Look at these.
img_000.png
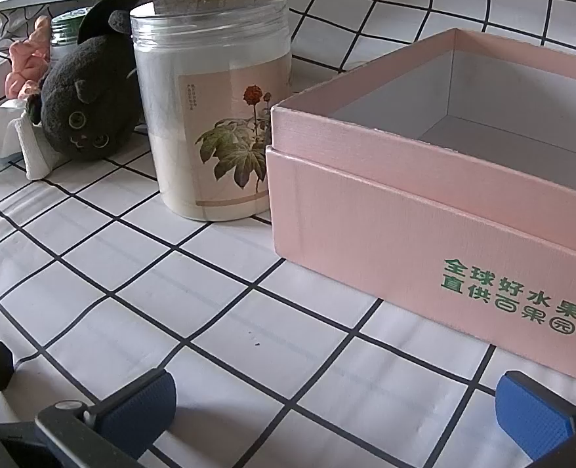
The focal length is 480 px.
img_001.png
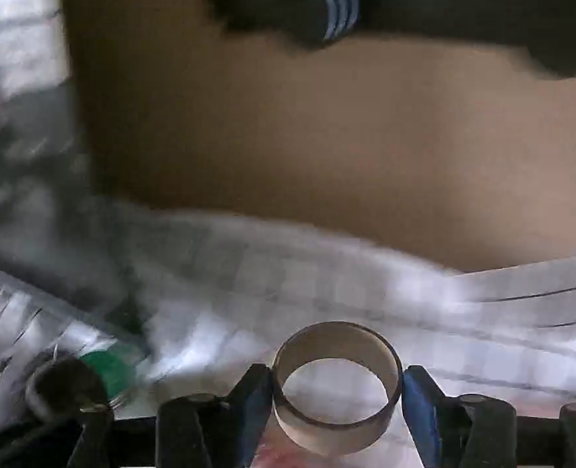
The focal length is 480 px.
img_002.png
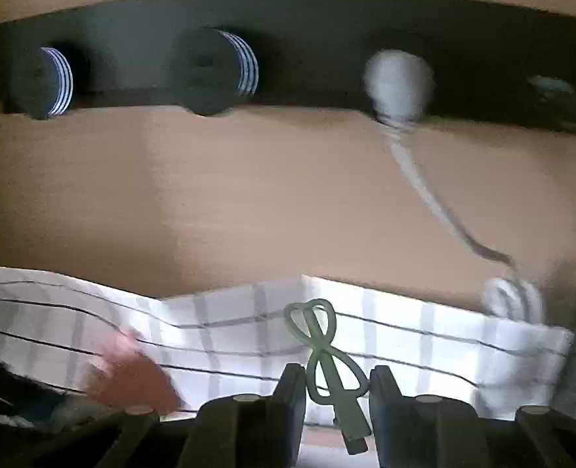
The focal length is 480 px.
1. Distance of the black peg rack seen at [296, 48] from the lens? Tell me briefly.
31.6cm from the camera.
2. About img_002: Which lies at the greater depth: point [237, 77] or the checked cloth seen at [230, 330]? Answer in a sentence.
The checked cloth seen at [230, 330] is more distant.
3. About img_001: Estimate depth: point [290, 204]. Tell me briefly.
Somewhere near 43.1cm.
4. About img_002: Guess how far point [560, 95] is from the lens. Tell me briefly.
28.5cm, roughly.
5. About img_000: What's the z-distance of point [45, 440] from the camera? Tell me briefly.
About 7.2cm from the camera.
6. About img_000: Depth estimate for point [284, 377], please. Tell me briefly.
Looks like 16.0cm.
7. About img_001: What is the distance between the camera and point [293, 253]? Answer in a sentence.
The depth is 43.3cm.
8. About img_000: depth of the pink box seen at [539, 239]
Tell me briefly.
Somewhere near 13.0cm.
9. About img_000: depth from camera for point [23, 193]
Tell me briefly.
Roughly 28.1cm from the viewpoint.
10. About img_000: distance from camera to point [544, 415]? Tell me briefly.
Close to 9.3cm.
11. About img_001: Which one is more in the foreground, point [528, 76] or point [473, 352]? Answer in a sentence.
Point [528, 76] is in front.
